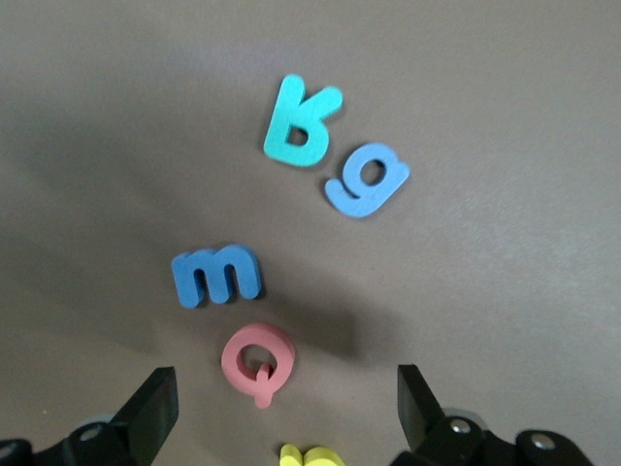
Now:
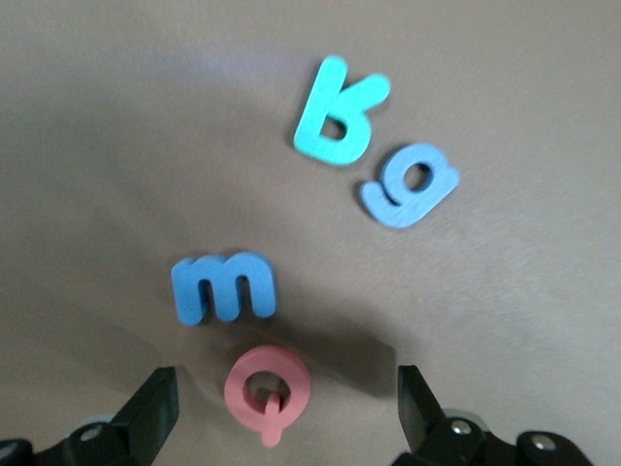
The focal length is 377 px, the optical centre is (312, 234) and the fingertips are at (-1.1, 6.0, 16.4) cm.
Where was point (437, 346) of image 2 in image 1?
[405, 318]
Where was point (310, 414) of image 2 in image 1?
[296, 380]
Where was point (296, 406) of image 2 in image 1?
[282, 374]
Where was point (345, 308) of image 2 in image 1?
[321, 288]
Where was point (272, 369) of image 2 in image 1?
[261, 343]
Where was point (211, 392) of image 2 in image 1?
[210, 362]
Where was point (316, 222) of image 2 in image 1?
[290, 216]
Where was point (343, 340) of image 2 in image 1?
[321, 315]
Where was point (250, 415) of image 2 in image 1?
[244, 382]
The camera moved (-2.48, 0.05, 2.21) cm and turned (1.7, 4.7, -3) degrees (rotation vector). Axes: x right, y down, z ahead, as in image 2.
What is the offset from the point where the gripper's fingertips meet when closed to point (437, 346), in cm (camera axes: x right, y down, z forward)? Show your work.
In image 1: (405, 318)
Lens distortion: small
With the camera's turn undone = (405, 318) rotated by (-1.7, -4.7, 3) degrees = (369, 332)
Disparity in x = 369 - 437 = -68 px
Pixels from centre = 369 - 312 = 57 px
Depth = (focal length × move right - pixels from centre × move ahead) / disparity = (377 × (-2.48) - 57 × 2.21) / (-68) = (-934.96 - 125.97) / (-68) = -1060.93 / (-68) = 15.6 cm
Right of the camera = (x - centre x) × depth / focal length = (437 - 312) × 15.6 / 377 = 5.2 cm
Down from the camera = (y - centre y) × depth / focal length = (346 - 234) × 15.6 / 377 = 4.6 cm
From the fingertips = (right, down, depth) - fingertips = (5.2, 4.6, 15.6) - (-1.1, 6.0, 16.4) = (6.3, -1.4, -0.8) cm
Between the fingers? no
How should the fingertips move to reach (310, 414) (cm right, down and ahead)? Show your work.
In image 1: (296, 380)
Lens distortion: small
With the camera's turn undone = (296, 380) rotated by (-1.7, -4.7, 3) degrees = (256, 392)
Disparity in x = 256 - 310 = -54 px
Pixels from centre = 256 - 312 = -56 px
Depth = (focal length × move right - pixels from centre × move ahead) / disparity = (377 × (-2.48) - (-56) × 2.21) / (-54) = (-934.96 - (-123.76)) / (-54) = -811.2 / (-54) = 15.0 cm
Right of the camera = (x - centre x) × depth / focal length = (310 - 312) × 15.0 / 377 = -0.1 cm
Down from the camera = (y - centre y) × depth / focal length = (414 - 234) × 15.0 / 377 = 7.2 cm
From the fingertips = (right, down, depth) - fingertips = (-0.1, 7.2, 15.0) - (-1.1, 6.0, 16.4) = (1.0, 1.2, -1.4) cm
Between the fingers? maybe
